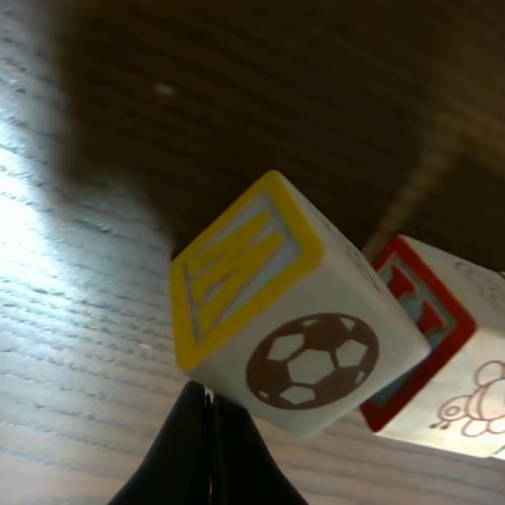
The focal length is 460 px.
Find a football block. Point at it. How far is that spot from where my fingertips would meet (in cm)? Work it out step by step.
Where the fingertips would meet: at (199, 417), depth ~ 9.5 cm
Football block: at (296, 335), depth ~ 6.9 cm
Forward = object depth - fingertip depth = 6.9 - 9.5 = -2.6 cm
Right of the fingertips ~ 1.5 cm
Down from the fingertips ~ -2.2 cm
Distance = sqrt(forward**2 + right**2 + down**2) = sqrt((-2.6)**2 + 1.5**2 + (-2.2)**2) = 3.7 cm
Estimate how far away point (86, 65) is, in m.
0.072
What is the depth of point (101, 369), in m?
0.108
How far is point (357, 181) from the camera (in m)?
0.089
